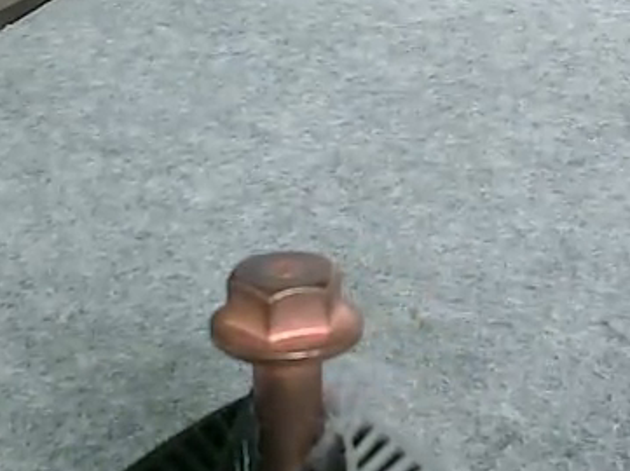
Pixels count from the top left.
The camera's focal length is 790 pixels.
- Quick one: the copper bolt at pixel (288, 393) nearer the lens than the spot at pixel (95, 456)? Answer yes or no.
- Yes.
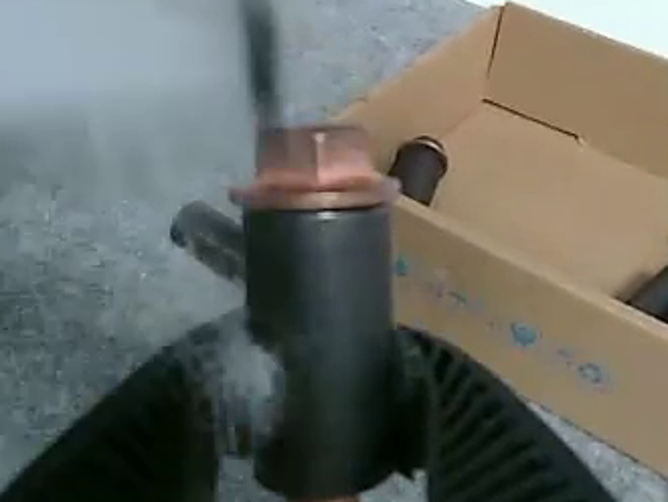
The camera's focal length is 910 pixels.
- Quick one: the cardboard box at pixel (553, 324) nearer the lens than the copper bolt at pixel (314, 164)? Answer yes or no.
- No.
